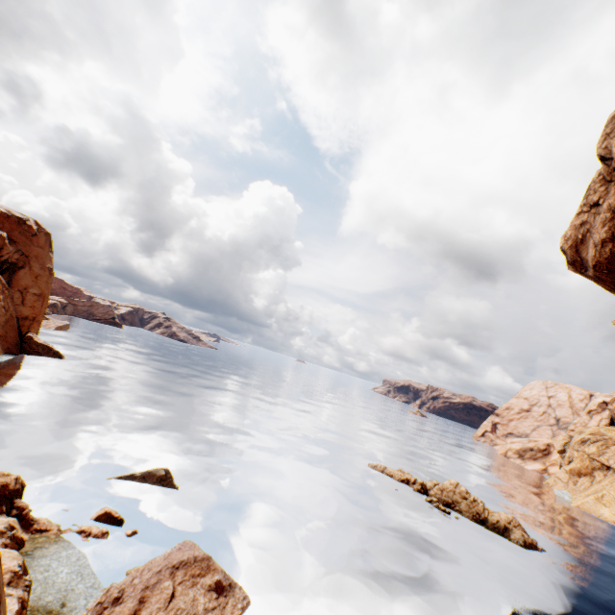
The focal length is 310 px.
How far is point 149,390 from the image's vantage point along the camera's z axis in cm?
4294

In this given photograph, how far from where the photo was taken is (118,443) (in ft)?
80.6

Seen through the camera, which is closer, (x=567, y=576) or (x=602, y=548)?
(x=567, y=576)

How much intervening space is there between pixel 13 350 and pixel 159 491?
36.4 meters

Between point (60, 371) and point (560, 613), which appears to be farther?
point (60, 371)

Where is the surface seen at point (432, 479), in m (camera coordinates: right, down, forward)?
(17.05, 23.32, 41.81)

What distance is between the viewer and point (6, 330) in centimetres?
4044

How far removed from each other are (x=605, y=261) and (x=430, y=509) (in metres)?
26.3

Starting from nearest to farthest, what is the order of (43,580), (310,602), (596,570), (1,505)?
(43,580), (1,505), (310,602), (596,570)

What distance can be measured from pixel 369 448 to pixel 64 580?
1685 inches

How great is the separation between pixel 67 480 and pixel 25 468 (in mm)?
2588

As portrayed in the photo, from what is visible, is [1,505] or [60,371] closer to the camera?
[1,505]

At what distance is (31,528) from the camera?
13.5 metres

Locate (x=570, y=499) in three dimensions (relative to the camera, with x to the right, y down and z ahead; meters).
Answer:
(47.14, 34.39, 55.16)

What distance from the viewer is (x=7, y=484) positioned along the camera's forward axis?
13.3m

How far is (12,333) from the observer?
41.4 meters

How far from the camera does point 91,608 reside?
1009cm

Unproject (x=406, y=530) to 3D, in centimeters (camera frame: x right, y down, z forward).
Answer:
(796, 1788, 2461)

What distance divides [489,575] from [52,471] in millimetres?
29805

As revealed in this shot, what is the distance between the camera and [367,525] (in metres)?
23.7

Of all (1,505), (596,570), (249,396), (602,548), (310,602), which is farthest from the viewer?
(249,396)

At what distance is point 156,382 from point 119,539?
37.0m

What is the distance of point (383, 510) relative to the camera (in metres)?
27.0
